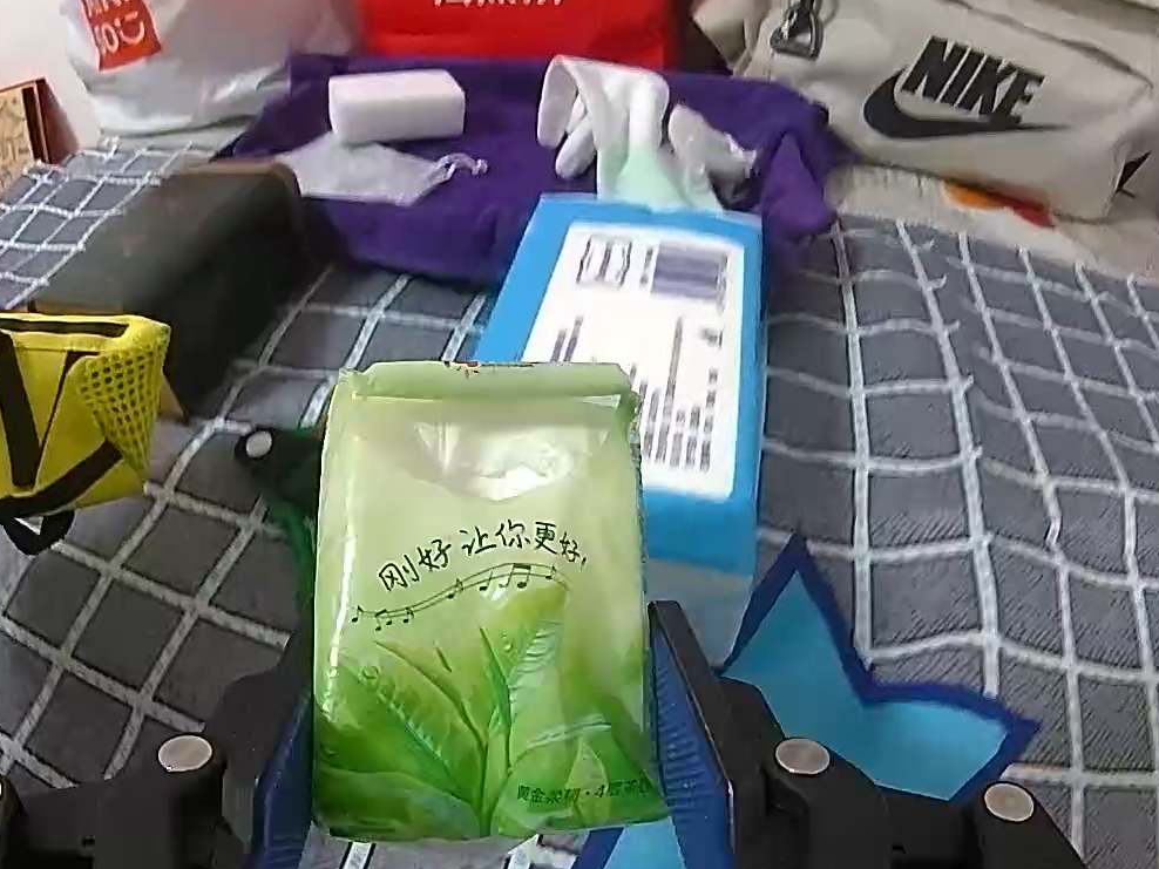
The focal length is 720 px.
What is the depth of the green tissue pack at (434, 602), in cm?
10.2
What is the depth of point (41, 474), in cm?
17.9
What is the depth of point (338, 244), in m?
0.341
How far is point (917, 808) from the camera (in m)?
0.065
